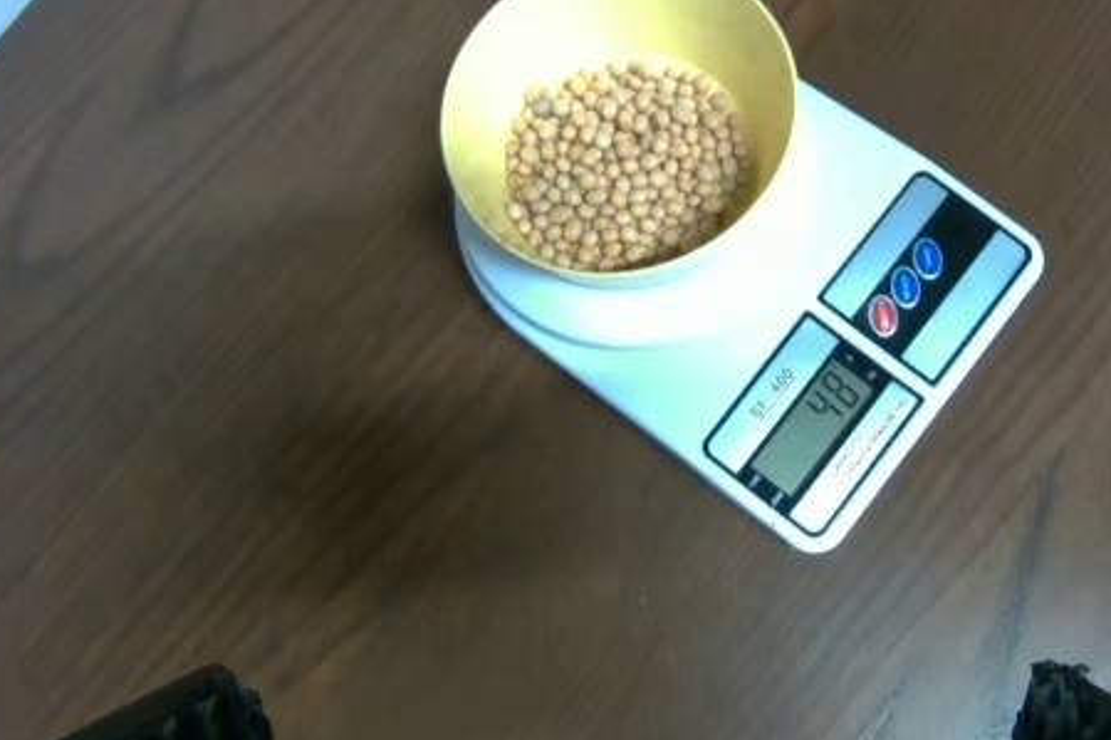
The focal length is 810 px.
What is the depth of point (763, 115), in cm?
28.6
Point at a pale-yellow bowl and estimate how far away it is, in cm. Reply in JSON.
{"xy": [553, 33], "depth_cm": 29.2}
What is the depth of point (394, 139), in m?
0.37
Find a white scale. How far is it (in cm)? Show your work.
Location: (783, 362)
Endpoints: (622, 410), (847, 112)
Size in the image = sqrt((847 - 622)^2 + (410 - 112)^2) = 373 px
True size: about 14.9 cm
Distance from the camera = focal length * true size / size in the image = 810 * 14.9 / 373 = 32.4 cm
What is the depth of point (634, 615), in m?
0.31
